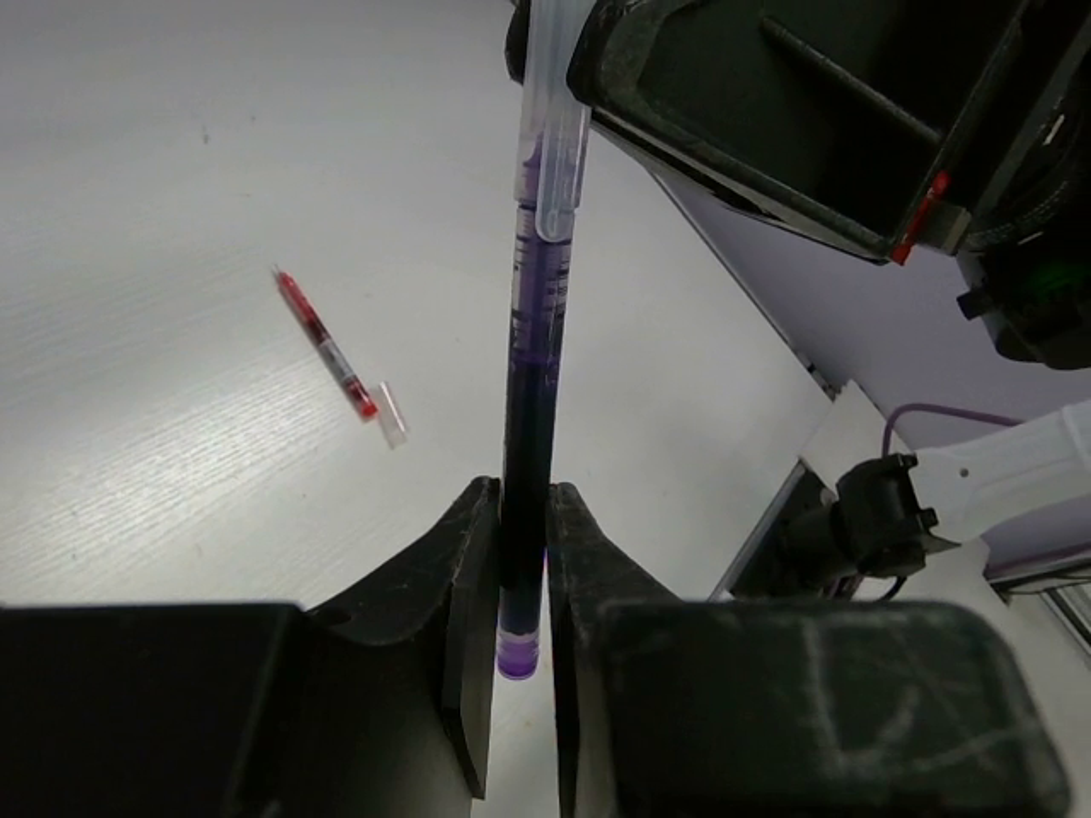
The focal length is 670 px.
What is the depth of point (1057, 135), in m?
0.172
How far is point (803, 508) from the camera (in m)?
0.647
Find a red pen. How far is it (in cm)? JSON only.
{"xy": [380, 408], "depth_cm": 45.2}
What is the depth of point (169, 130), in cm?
45.6
